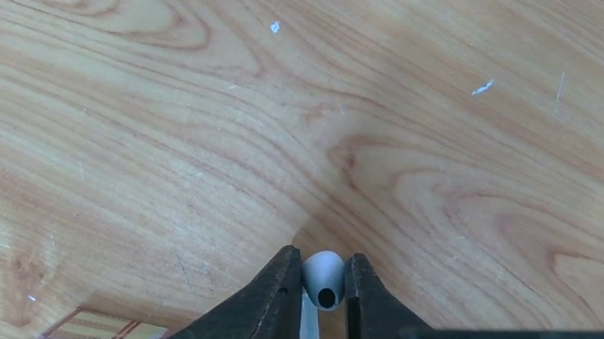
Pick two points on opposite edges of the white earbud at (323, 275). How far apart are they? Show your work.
Physical size ≈ 1.7 cm
Endpoints: (323, 252), (323, 309)
Size in the image = 309 − 252 = 57 px
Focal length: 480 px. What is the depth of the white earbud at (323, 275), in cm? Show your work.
Depth = focal length × physical size / size in the image = 480 × 1.7 / 57 = 14.3 cm
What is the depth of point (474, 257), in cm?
15.0
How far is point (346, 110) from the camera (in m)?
0.144
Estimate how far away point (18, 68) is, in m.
0.144
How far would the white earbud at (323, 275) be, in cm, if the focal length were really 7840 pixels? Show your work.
Depth = focal length × physical size / size in the image = 7840 × 1.7 / 57 = 233.8 cm
